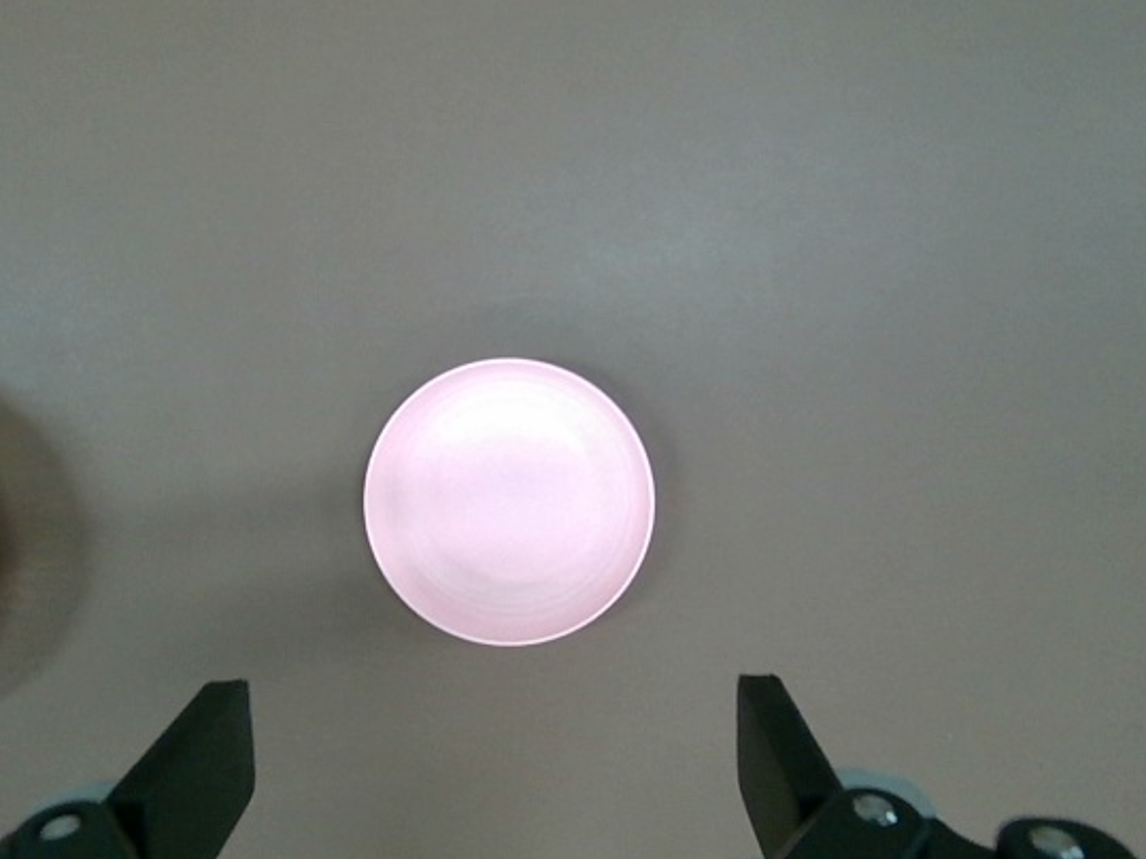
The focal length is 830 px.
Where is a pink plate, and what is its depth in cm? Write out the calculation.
Position in the image: (509, 479)
Edges: (364, 502), (653, 502)
Size in the image = 653 − 364 = 289 px
True size ≈ 19.8 cm
Distance from the camera = focal length × true size / size in the image = 830 × 19.8 / 289 = 56.9 cm
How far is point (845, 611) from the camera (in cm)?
58.8
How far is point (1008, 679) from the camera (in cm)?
59.0
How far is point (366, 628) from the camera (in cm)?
59.1
